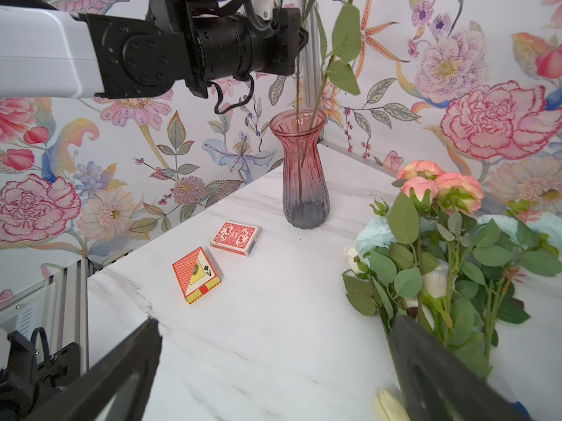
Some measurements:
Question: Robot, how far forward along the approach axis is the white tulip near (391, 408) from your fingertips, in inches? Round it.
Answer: 3 inches

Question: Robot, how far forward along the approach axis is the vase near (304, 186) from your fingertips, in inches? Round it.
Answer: 14 inches

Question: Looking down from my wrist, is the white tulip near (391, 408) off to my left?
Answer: No

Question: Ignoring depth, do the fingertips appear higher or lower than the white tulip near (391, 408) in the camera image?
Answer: Higher

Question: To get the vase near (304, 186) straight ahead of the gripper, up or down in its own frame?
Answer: Down

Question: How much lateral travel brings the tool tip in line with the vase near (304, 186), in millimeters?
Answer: 54 millimeters to the right

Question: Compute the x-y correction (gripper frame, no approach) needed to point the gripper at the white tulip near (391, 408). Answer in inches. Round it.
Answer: 5 inches to the right and 9 inches down

